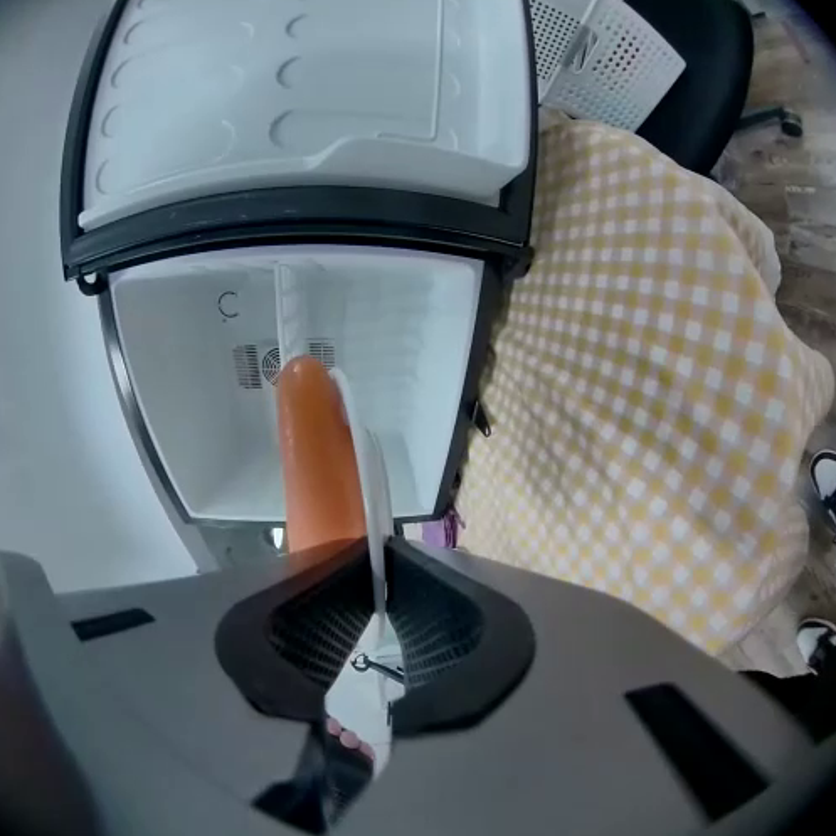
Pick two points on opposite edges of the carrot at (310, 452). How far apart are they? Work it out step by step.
Real size: about 3.4 cm
Endpoints: (281, 456), (354, 448)
Size in the image = sqrt((354 - 281)^2 + (456 - 448)^2) = 73 px
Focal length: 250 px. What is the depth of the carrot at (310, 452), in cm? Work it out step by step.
Depth = focal length * real size / size in the image = 250 * 3.4 / 73 = 11.6 cm
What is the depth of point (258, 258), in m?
0.183
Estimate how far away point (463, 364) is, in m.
0.278
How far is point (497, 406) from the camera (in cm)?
28.3
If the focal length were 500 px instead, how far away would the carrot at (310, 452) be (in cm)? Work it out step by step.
Depth = focal length * real size / size in the image = 500 * 3.4 / 73 = 23.3 cm
